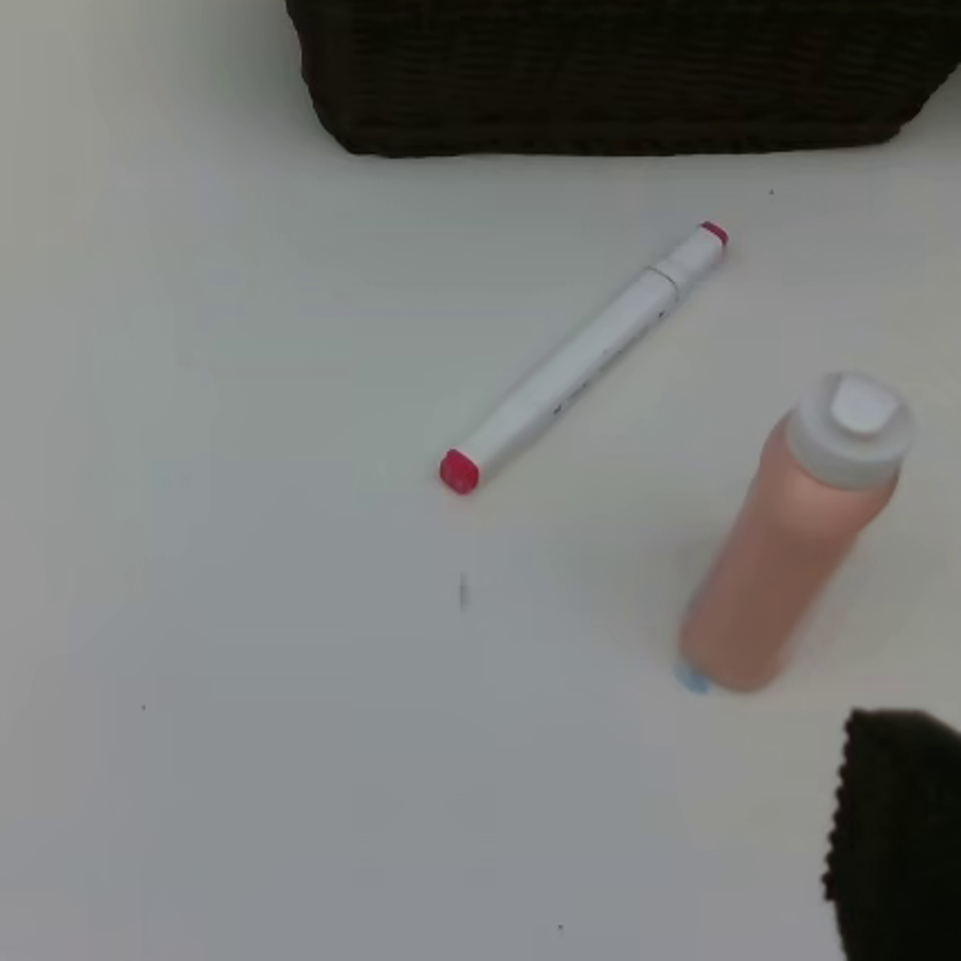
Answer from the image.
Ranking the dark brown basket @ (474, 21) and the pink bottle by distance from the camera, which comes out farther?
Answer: The dark brown basket is further.
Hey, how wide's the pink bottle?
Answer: Close to 2.7 cm.
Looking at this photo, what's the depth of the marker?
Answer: Roughly 44.9 cm.
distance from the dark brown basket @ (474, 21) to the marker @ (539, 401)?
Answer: They're about 12.5 cm apart.
